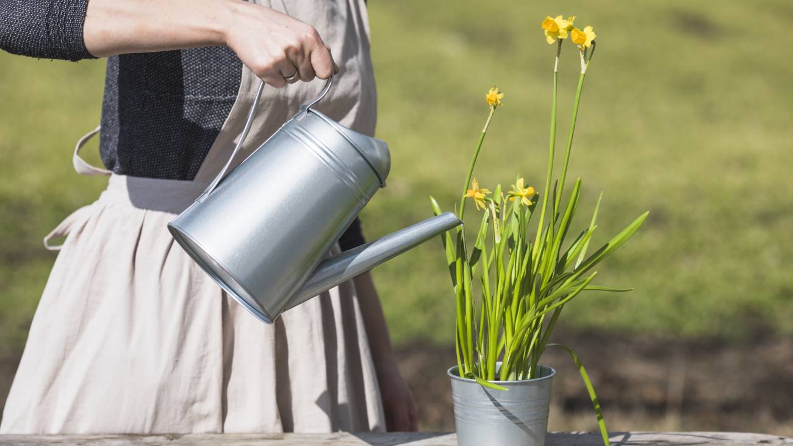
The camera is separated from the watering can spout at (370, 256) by 130 cm.
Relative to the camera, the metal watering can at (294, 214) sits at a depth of 125 cm.
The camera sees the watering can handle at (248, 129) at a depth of 130 cm.
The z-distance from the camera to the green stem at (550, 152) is 129 cm.
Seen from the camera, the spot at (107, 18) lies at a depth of 132 cm.
